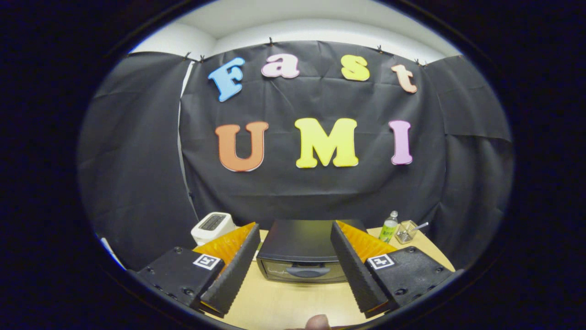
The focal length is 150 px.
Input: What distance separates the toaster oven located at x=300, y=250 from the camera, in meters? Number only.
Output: 0.326
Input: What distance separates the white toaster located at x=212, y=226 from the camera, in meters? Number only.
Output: 0.450
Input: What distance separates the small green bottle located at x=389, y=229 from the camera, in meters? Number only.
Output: 0.466
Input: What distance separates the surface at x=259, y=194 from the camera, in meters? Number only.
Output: 0.829
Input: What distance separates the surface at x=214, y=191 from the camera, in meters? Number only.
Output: 0.822
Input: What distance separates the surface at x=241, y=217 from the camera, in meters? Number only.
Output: 0.833
